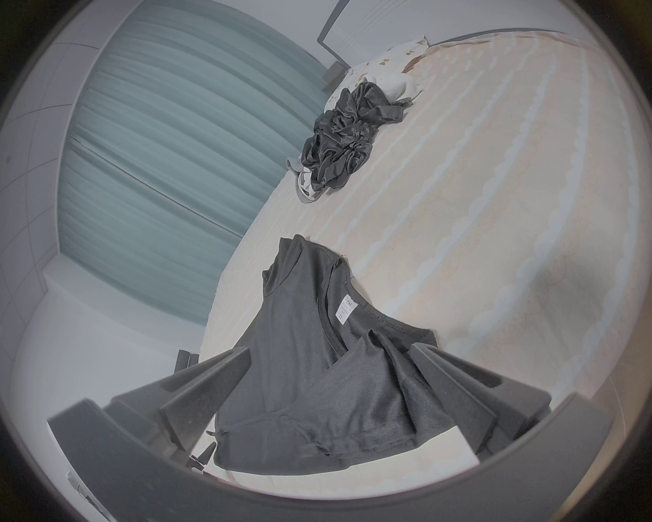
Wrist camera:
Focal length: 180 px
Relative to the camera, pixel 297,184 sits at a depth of 48.3 cm.
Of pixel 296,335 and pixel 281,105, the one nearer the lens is pixel 296,335.
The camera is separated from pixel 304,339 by 25.0 cm.
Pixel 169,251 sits 148.7 cm from the camera.
